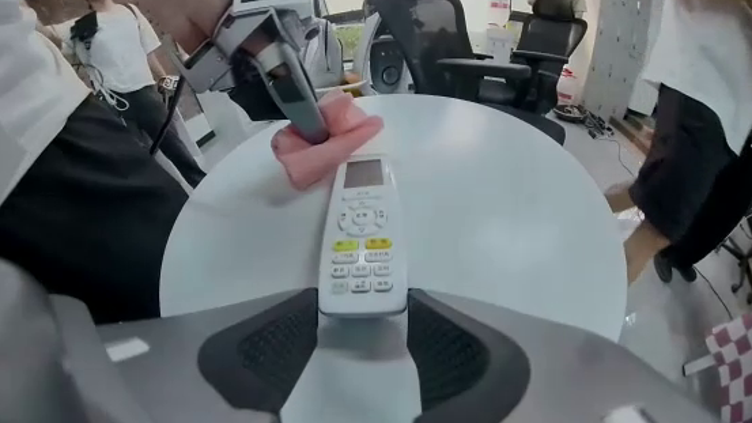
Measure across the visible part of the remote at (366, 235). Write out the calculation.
Actual size ≈ 4.9 cm
Edge pixels: (324, 235), (401, 235)
Size in the image = 401 - 324 = 77 px
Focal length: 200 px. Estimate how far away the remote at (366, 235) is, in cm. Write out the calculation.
Depth = focal length * actual size / size in the image = 200 * 4.9 / 77 = 12.7 cm
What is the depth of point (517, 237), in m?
0.133
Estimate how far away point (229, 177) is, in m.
0.256
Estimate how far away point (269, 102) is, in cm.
19.2
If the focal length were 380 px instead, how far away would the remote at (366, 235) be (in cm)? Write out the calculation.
Depth = focal length * actual size / size in the image = 380 * 4.9 / 77 = 24.2 cm
